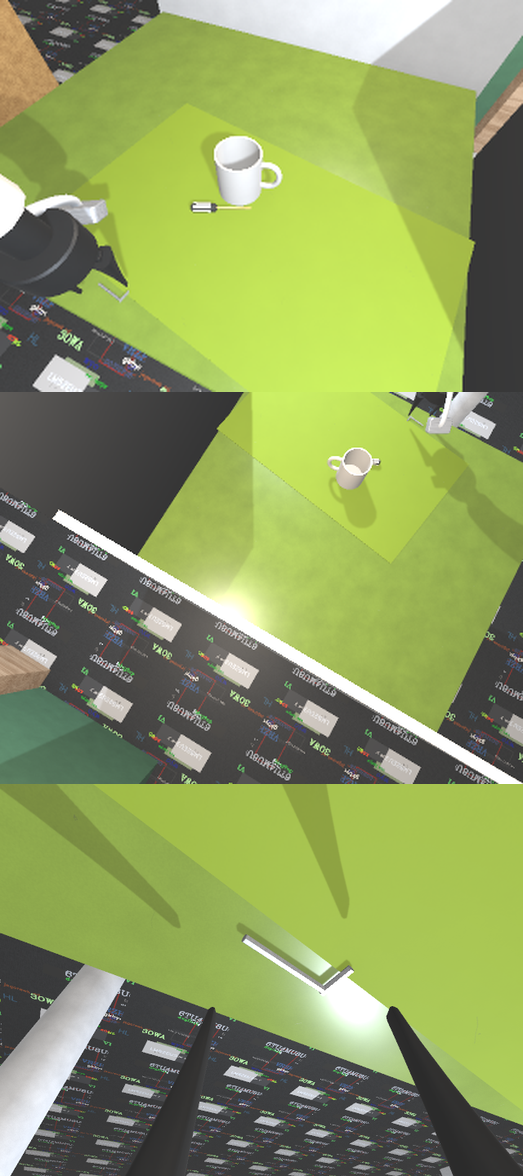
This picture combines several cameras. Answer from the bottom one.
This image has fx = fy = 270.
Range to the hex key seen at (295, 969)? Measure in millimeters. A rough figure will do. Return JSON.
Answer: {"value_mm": 116}
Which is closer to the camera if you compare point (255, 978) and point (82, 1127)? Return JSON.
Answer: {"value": "point (255, 978)"}
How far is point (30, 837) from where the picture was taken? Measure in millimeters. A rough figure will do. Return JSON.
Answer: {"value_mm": 85}
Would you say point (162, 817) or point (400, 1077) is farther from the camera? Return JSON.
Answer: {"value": "point (400, 1077)"}
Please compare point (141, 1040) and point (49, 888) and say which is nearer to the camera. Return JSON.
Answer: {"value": "point (49, 888)"}
